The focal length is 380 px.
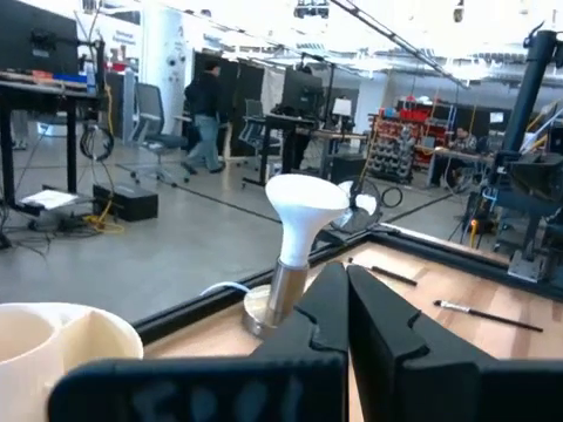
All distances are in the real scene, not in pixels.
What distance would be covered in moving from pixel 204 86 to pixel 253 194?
1363mm

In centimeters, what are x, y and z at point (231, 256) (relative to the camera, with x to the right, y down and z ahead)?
(-29.6, 27.4, 233.4)

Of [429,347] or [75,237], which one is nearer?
[429,347]

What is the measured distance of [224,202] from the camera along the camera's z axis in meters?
3.261

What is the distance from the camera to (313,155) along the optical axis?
13.330 ft

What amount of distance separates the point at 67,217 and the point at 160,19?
2.699 m

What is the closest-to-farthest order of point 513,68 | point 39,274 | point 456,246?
point 456,246 → point 39,274 → point 513,68

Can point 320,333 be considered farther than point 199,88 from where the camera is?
No

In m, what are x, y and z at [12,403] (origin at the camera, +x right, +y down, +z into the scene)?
(-0.129, 0.093, 0.192)

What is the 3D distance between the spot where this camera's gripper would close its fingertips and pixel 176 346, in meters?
0.287

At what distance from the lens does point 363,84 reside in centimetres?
453.5

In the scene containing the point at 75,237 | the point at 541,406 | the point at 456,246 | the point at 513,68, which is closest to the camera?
the point at 541,406

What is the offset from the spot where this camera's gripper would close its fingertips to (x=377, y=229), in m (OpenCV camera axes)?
(0.146, 0.011, 0.538)

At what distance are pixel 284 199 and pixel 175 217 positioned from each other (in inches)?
102.83

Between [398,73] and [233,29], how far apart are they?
1.992 meters

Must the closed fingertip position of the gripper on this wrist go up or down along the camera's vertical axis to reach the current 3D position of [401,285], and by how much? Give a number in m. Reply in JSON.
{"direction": "down", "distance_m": 0.075}

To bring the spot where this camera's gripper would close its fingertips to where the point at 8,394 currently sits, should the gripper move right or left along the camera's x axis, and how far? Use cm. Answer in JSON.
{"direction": "left", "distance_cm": 15.0}

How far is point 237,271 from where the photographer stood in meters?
2.166

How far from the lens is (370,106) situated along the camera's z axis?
4.485 m

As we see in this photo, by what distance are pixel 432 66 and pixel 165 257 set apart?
11.555 ft

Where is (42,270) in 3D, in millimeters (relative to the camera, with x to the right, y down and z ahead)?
(-1220, 305, 2048)

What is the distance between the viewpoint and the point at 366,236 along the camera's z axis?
2.039ft

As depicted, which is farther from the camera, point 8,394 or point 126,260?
point 126,260

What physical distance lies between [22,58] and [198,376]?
10.301ft

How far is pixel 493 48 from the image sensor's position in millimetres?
3830

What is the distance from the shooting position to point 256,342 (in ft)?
1.178

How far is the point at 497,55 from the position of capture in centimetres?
384.6
